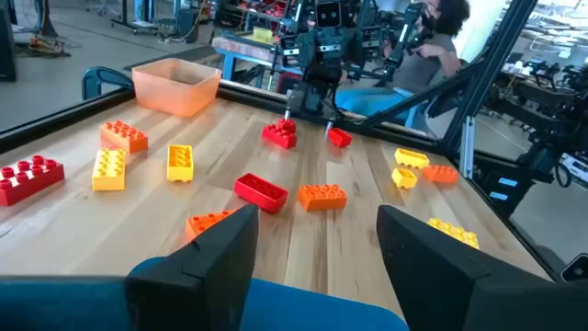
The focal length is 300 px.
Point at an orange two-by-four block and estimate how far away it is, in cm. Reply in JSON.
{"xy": [319, 197], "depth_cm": 40.4}
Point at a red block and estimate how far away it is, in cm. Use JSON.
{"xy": [38, 173], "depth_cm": 31.4}
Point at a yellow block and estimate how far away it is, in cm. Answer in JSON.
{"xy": [108, 165], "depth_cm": 35.1}
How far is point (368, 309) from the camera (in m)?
0.203
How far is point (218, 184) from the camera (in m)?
0.407
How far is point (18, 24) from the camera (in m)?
3.520
